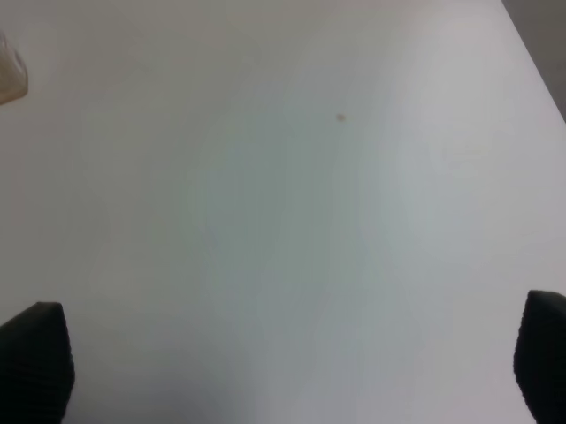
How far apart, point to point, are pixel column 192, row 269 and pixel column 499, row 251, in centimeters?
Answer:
21.9 centimetres
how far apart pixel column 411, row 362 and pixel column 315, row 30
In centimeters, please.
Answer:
32.7 centimetres
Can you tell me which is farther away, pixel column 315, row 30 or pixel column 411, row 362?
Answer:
pixel column 315, row 30
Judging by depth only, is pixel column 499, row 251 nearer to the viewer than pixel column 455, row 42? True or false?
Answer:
true
